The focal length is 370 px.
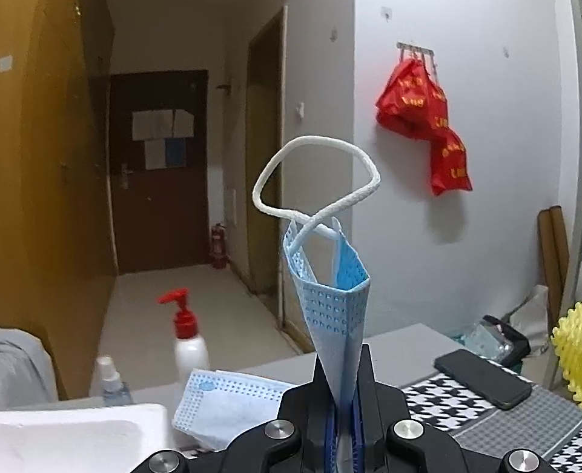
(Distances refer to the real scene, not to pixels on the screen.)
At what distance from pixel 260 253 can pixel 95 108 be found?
6.070ft

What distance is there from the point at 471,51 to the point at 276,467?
1968 millimetres

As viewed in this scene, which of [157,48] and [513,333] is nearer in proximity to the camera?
[513,333]

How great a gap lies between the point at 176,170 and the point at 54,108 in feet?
7.233

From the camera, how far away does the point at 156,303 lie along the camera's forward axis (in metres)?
2.884

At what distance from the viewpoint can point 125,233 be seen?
3.590 metres

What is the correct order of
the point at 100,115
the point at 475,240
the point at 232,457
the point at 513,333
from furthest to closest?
the point at 100,115, the point at 475,240, the point at 513,333, the point at 232,457

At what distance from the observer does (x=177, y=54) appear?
3.432 metres

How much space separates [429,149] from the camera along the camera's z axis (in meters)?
1.535

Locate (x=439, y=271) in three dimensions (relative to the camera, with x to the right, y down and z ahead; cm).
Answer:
(70.6, 16.5, 168.0)

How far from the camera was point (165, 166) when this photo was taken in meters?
3.633

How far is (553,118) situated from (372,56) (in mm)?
1422

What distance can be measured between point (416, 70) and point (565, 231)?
5.001 feet

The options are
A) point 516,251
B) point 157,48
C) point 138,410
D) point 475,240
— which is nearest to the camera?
point 138,410

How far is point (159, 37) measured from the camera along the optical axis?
332.0cm

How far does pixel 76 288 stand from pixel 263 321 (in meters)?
1.269

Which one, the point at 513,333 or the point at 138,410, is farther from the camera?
the point at 513,333

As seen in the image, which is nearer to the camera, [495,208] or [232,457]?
[232,457]

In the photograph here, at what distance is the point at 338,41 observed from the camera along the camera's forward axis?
1.451 metres

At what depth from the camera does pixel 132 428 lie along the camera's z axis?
0.739 feet

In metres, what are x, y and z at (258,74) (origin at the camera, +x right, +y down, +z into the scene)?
(-0.274, -1.241, 2.684)

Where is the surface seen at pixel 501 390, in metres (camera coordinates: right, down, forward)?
(0.302, 0.225, 0.448)

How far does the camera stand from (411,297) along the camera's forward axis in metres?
1.645
